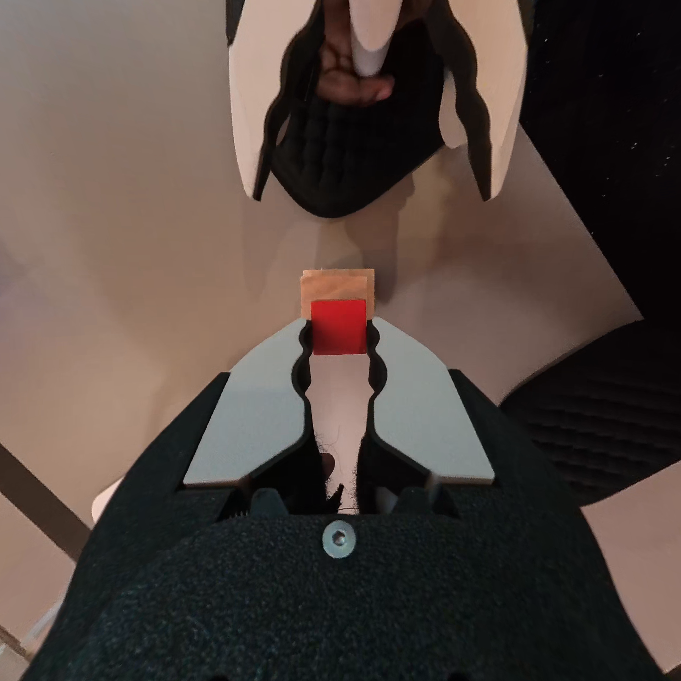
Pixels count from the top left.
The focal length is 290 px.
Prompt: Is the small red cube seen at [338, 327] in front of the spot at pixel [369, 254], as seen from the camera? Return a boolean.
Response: true

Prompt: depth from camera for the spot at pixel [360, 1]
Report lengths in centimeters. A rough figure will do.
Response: The depth is 13 centimeters.

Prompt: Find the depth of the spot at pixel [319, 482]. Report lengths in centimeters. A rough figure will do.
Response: It's 29 centimeters away.

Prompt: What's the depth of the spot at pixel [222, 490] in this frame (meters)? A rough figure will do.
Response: 0.06 meters or so.

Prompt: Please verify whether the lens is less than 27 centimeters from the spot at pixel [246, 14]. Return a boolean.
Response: true

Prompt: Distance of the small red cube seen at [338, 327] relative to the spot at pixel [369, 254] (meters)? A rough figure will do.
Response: Approximately 0.14 meters.

